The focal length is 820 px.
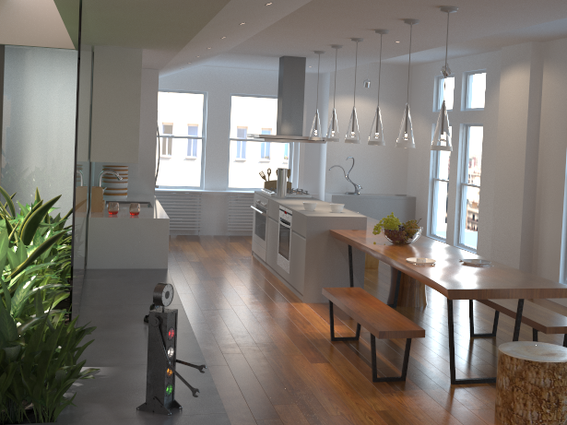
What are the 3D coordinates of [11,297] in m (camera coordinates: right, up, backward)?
(-1.41, -0.44, -4.45)

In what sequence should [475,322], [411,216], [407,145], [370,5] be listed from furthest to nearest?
1. [411,216]
2. [475,322]
3. [407,145]
4. [370,5]

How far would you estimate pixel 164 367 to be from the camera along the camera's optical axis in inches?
143

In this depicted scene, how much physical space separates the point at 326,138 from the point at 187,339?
389 centimetres

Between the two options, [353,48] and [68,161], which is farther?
[353,48]

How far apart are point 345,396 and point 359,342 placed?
1.34m

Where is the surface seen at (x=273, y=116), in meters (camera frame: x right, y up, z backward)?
(-0.15, 1.48, -12.65)

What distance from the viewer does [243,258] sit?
10.4 m

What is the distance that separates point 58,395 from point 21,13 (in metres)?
4.82

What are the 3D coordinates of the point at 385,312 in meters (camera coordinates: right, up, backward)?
(0.72, -0.70, -5.75)

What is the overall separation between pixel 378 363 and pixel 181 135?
7.27m

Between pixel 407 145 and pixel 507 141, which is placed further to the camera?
pixel 507 141

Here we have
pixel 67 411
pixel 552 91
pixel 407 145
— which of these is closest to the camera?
pixel 67 411

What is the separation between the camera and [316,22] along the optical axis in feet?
21.8

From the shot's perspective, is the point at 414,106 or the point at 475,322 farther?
the point at 414,106

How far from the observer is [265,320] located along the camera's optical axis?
7080mm

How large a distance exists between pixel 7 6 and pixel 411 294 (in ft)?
14.8

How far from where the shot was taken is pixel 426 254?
6.37 meters

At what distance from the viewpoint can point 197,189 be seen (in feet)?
41.0

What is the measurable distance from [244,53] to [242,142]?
2.87m

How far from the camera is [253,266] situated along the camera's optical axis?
9793 mm

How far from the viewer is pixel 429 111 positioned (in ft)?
38.2

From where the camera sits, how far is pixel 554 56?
8.26 meters
